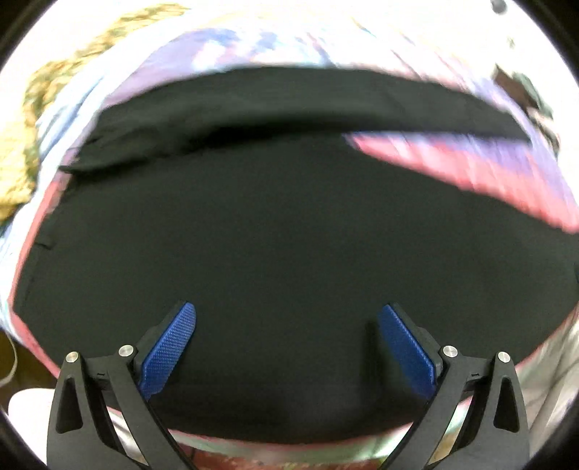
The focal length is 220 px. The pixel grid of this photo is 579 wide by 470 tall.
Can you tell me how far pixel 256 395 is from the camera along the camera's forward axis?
0.335ft

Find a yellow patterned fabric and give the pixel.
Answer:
[32, 119]

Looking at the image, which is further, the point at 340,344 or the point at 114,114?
the point at 114,114

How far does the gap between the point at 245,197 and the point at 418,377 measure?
5.93 inches

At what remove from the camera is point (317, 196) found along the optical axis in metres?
0.16

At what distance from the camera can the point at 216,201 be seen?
0.16m

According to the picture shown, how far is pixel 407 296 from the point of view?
0.12m

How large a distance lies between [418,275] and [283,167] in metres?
0.13

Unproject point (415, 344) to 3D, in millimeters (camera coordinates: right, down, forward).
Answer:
(52, 42, 71)

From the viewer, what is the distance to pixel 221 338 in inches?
4.56

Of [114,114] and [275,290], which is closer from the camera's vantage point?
[275,290]

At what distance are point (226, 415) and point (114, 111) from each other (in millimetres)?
426

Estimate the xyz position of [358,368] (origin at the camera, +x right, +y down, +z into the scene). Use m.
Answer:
(0.041, 0.073, 0.107)

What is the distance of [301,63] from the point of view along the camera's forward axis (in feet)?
0.97

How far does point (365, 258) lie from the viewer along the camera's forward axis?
0.14 m

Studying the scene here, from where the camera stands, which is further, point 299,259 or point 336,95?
point 336,95

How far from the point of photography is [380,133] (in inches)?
8.45

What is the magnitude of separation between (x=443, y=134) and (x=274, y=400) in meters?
0.35
